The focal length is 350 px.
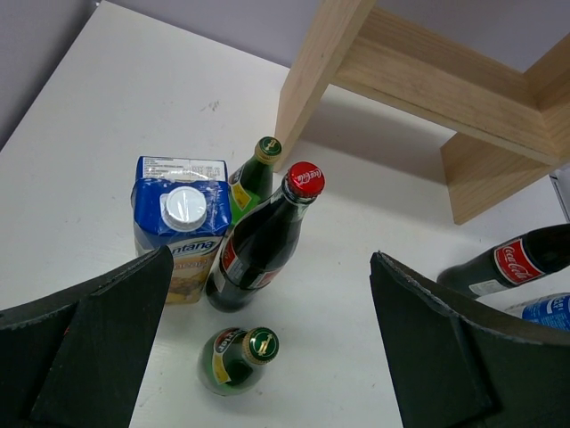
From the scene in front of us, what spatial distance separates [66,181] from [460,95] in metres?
0.566

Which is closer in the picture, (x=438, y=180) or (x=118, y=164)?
(x=118, y=164)

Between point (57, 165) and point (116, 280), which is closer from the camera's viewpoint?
point (116, 280)

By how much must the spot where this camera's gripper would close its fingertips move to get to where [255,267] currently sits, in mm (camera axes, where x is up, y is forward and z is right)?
(-29, 170, -20)

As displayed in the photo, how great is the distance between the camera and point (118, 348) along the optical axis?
10.3 cm

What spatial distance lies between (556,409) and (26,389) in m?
0.093

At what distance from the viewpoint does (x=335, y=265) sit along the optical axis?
1.811ft

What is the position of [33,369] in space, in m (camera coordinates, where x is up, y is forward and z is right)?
(-0.030, 0.068, -0.050)

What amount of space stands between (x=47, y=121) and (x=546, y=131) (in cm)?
75.4

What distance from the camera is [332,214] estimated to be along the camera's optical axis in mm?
597

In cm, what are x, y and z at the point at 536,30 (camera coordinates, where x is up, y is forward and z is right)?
(33.3, 62.1, 45.5)

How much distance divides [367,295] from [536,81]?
460 millimetres

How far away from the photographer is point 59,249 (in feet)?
1.408

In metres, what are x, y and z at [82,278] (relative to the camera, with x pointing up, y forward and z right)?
(-0.076, 0.424, -0.247)

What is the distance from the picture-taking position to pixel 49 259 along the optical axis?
1.380ft

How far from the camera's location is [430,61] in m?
0.517

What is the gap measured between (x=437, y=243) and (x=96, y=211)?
22.52 inches

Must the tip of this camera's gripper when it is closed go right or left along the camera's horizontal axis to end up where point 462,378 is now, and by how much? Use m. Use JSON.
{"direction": "right", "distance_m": 0.043}

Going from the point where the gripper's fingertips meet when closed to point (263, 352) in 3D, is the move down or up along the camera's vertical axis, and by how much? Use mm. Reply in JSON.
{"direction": "down", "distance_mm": 90}

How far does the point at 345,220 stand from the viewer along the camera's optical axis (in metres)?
0.599

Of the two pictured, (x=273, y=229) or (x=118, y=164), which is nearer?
(x=273, y=229)

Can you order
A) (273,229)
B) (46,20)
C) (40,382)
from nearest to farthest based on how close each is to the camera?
(40,382) < (273,229) < (46,20)

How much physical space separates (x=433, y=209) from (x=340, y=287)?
283 millimetres

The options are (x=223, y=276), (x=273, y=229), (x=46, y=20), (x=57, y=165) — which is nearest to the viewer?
(x=273, y=229)

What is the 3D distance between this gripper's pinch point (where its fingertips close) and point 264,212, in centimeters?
13.8

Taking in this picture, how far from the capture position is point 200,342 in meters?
0.435

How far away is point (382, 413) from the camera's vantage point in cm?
47.0
